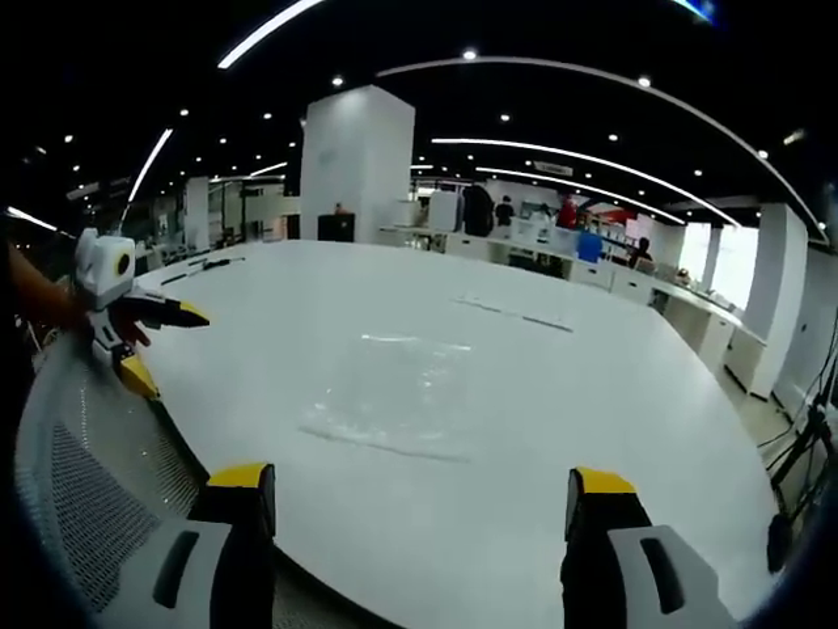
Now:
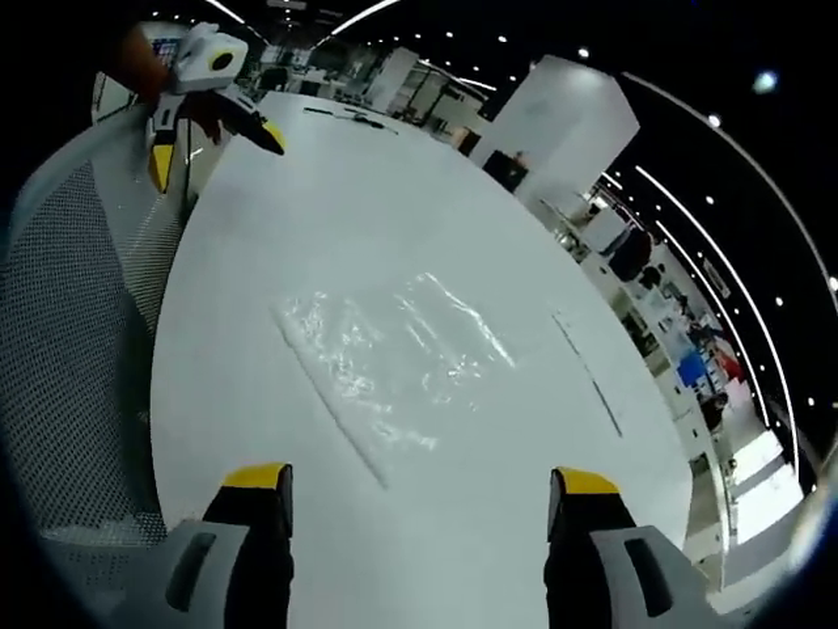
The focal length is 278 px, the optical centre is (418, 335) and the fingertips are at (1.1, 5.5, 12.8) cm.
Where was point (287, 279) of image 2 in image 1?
[289, 401]
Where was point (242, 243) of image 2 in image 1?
[234, 402]
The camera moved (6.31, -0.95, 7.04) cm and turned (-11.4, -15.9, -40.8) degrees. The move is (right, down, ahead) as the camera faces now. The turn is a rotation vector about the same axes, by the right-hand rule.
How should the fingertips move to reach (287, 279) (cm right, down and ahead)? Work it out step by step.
In image 1: (289, 401)
Lens distortion: small
Corrected for the turn = (289, 401) rotated by (11.4, 15.9, 40.8) degrees = (376, 279)
Parallax in x = 376 - 287 = 89 px
Pixels from centre = 376 - 418 = -42 px
Depth = (focal length · move right - pixels from centre · move ahead) / parallax = (278 · 6.31 - (-42) · 7.04) / 89 = (1754.18 - (-295.68)) / 89 = 2049.86 / 89 = 23.0 cm
Right of the camera ≈ -12.0 cm
Down from the camera ≈ -5.1 cm
From the fingertips = (right, down, depth) - fingertips = (-12.0, -5.1, 23.0) - (1.1, 5.5, 12.8) = (-13.1, -10.6, 10.2) cm
Would the fingertips close on that exact spot? no
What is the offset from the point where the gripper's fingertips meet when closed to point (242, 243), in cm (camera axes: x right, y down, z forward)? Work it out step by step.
In image 1: (234, 402)
Lens distortion: significant, but it mostly cancels in the depth
Corrected for the turn = (234, 402) rotated by (11.4, 15.9, 40.8) degrees = (342, 250)
Parallax in x = 342 - 242 = 100 px
Pixels from centre = 342 - 418 = -76 px
Depth = (focal length · move right - pixels from centre · move ahead) / parallax = (278 · 6.31 - (-76) · 7.04) / 100 = (1754.18 - (-535.04)) / 100 = 2289.22 / 100 = 22.9 cm
Right of the camera ≈ -17.8 cm
Down from the camera ≈ -9.3 cm
From the fingertips = (right, down, depth) - fingertips = (-17.8, -9.3, 22.9) - (1.1, 5.5, 12.8) = (-18.9, -14.8, 10.1) cm
Would the fingertips close on that exact spot? no
